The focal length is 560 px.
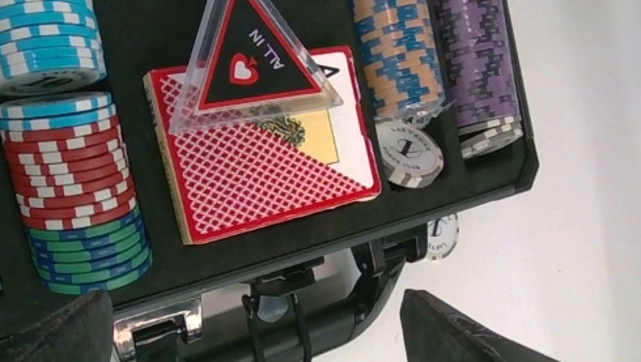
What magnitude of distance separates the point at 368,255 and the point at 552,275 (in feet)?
0.665

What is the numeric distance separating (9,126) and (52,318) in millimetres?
90

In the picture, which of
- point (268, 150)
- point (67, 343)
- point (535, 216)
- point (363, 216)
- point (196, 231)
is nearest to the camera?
point (67, 343)

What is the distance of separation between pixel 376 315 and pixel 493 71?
13.5 cm

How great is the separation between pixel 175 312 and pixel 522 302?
0.262 metres

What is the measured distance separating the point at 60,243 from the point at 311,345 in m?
0.138

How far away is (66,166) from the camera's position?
6.88 inches

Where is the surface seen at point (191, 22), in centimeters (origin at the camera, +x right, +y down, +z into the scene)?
(-5.0, -6.1, 22.0)

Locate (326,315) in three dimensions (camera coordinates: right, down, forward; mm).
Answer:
(3, 67, 276)

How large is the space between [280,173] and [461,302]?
18.3cm

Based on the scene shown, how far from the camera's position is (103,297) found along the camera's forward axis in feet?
0.438

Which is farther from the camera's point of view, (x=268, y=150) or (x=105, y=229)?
(x=268, y=150)

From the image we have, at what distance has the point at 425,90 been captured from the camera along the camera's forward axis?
0.261m

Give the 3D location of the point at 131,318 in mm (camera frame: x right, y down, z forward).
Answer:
(-70, 51, 199)

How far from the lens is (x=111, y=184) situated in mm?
184

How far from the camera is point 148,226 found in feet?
0.656

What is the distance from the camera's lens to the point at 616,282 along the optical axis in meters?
0.446

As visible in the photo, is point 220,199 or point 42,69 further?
point 220,199

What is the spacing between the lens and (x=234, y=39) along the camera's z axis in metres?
0.209

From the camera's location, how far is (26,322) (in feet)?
0.573

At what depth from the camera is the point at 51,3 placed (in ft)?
0.576

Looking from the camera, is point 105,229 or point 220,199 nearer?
point 105,229

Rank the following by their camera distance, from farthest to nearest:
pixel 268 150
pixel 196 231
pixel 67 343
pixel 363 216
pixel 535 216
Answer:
pixel 535 216, pixel 363 216, pixel 268 150, pixel 196 231, pixel 67 343
